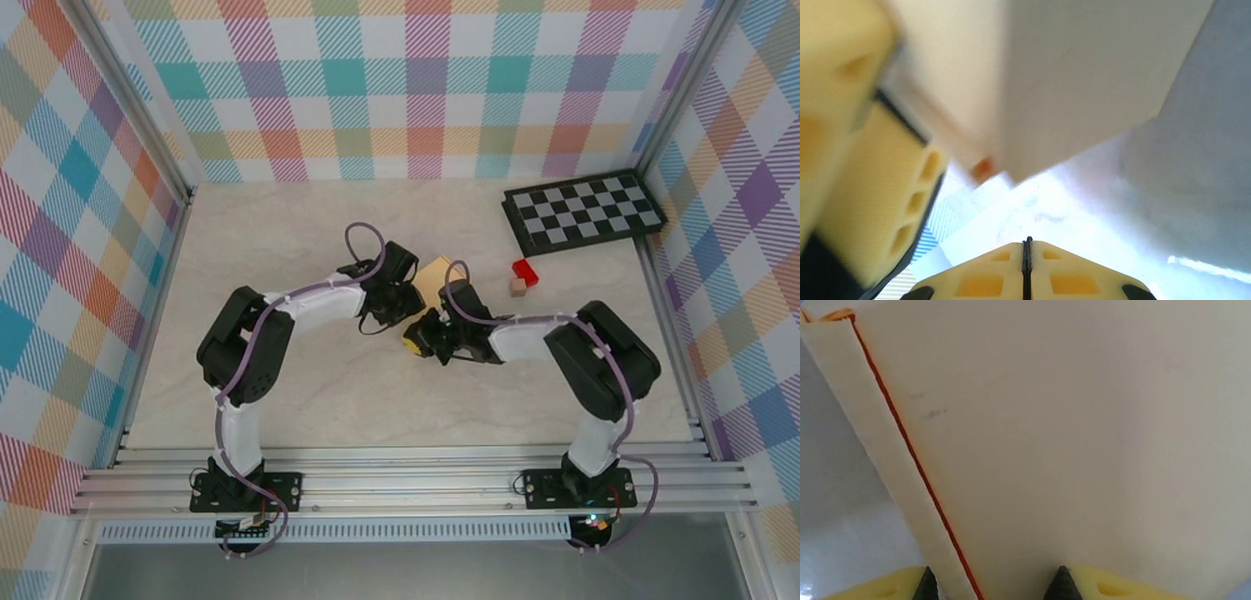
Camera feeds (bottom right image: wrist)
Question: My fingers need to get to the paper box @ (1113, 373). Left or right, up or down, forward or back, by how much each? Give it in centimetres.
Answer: 2 to the right, then 4 up, then 1 forward

